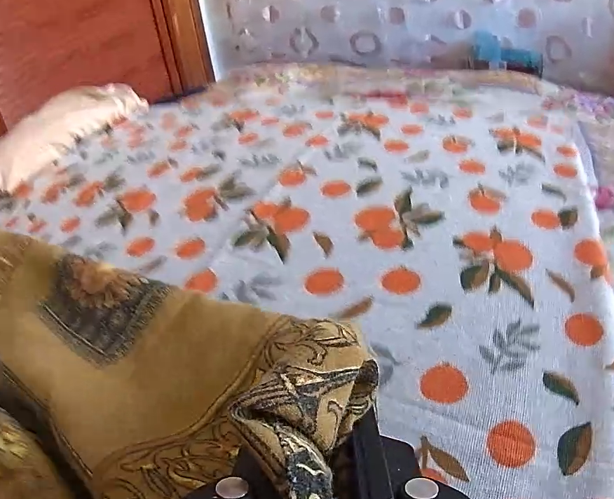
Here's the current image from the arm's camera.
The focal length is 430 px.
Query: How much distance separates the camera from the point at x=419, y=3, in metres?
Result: Roughly 1.776 m from the viewpoint.
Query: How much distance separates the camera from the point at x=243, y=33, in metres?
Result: Roughly 2.165 m from the viewpoint.
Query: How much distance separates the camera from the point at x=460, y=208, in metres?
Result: Roughly 0.275 m from the viewpoint.
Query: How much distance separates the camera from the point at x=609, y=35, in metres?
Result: Roughly 1.451 m from the viewpoint.
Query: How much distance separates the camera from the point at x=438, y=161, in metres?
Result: Roughly 0.326 m from the viewpoint.
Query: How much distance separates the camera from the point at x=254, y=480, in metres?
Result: Roughly 0.079 m from the viewpoint.
